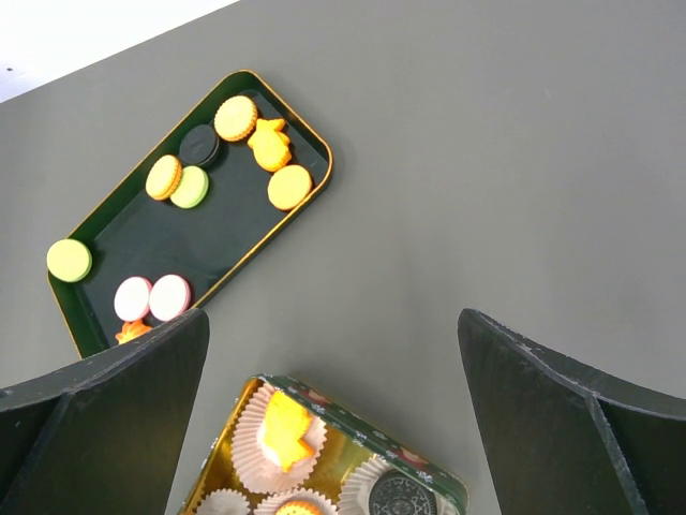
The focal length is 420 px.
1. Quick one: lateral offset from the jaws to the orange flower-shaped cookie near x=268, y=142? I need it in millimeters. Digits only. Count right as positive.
-66
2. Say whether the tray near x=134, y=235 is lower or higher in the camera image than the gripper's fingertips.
higher
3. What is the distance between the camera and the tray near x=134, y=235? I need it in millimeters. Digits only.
452
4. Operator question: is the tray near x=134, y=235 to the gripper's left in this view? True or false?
true
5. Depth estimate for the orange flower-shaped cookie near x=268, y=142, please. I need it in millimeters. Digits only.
400
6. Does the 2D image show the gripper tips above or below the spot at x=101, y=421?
above
